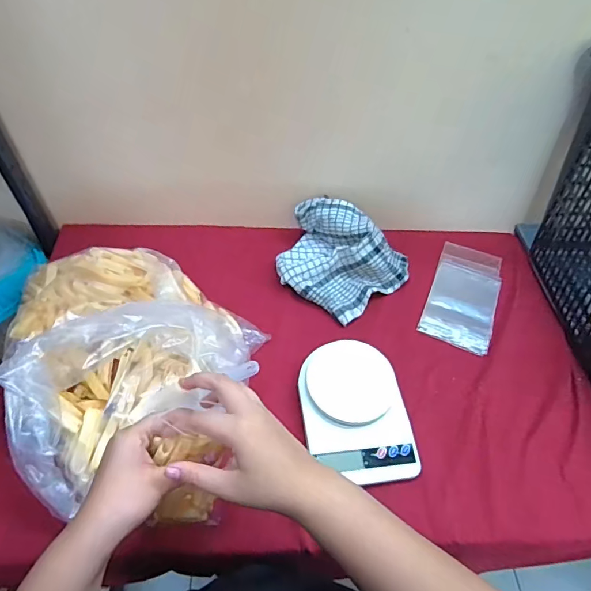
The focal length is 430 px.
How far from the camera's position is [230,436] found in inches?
13.10

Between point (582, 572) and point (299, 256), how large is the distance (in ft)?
4.220

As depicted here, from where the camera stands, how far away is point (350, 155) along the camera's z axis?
0.848 m

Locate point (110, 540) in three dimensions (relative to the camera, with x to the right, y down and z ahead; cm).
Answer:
(-14.2, 18.8, 32.8)

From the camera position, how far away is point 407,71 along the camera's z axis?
78.2cm

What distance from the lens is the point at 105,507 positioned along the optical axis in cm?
33.1

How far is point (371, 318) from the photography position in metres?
0.642

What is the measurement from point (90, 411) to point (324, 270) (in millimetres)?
372

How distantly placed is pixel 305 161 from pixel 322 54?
0.189 m

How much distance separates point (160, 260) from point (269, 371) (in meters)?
0.229

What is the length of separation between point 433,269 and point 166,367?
0.454m

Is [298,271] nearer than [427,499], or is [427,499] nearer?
[427,499]

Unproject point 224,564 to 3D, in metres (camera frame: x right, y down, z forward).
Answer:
(-0.075, 0.284, 0.451)

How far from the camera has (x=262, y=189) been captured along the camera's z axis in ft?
2.846

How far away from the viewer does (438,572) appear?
311mm

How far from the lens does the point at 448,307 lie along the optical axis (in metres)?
0.668

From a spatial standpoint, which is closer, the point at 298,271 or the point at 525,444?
the point at 525,444

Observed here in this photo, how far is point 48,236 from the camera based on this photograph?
723mm

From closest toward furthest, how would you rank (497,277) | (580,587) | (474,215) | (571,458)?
(571,458) < (497,277) < (474,215) < (580,587)

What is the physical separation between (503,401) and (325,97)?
1.997 ft

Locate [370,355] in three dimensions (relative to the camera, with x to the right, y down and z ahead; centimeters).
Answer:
(10.0, 8.0, 56.7)

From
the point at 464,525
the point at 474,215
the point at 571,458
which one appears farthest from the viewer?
the point at 474,215

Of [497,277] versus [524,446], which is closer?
[524,446]
